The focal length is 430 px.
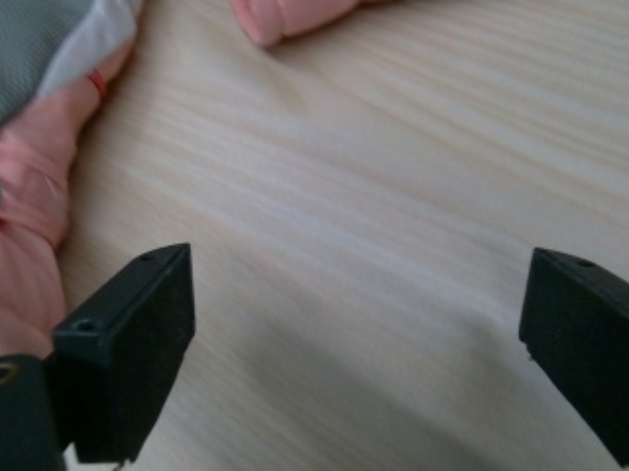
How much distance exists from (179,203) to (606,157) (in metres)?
0.137

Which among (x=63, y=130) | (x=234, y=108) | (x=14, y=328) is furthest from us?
(x=234, y=108)

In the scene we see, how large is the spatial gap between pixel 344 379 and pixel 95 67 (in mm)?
127

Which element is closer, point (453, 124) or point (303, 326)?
point (303, 326)

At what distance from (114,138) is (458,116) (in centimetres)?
12.0

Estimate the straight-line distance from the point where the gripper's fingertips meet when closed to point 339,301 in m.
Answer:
0.015

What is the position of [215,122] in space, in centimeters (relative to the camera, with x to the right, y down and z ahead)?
(-3.5, -4.0, 15.0)

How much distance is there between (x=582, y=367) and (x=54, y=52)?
160 millimetres

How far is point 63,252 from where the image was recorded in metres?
0.134

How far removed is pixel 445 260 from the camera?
0.408 ft

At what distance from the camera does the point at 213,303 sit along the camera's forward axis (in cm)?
12.4

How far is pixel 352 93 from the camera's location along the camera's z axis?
0.496 feet

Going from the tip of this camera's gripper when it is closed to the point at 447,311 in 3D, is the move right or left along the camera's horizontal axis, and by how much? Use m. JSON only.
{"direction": "right", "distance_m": 0.028}

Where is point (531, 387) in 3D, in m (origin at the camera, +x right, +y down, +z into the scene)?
(0.056, 0.039, 0.109)

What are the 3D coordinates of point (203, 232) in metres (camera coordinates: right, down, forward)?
(-0.034, -0.001, 0.133)

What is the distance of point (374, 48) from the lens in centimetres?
15.9

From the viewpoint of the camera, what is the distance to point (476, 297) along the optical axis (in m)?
0.119

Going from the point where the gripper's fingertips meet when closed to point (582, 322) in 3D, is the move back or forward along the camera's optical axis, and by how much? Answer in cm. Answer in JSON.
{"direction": "back", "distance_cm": 3.8}

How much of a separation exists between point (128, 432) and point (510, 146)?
0.431ft

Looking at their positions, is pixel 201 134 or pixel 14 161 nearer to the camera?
pixel 14 161

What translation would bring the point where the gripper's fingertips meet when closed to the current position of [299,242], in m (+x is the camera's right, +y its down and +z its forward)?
(-0.014, -0.004, 0.017)

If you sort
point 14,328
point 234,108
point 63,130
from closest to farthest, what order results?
point 14,328, point 63,130, point 234,108

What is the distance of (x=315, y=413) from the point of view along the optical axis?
11.0cm

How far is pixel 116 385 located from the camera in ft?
0.204

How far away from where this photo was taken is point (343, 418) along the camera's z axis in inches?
4.30

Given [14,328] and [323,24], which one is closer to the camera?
[14,328]
